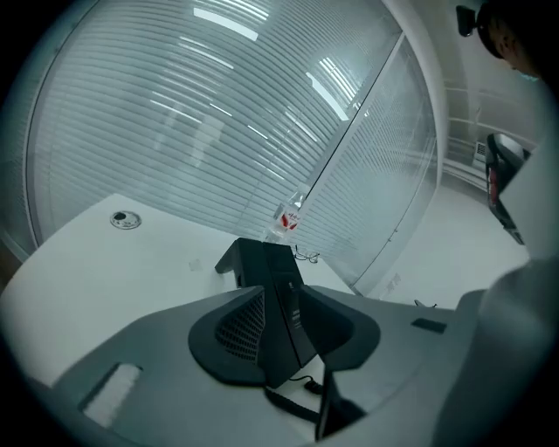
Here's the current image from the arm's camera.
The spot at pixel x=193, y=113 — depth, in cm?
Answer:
22.4 cm
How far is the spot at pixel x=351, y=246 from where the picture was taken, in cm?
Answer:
76.2 cm
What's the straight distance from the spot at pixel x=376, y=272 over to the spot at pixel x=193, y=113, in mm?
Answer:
1716 mm
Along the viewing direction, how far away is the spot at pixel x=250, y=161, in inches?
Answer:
13.5 in
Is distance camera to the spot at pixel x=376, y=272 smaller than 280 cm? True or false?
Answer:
true
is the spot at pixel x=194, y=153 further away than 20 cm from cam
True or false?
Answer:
true
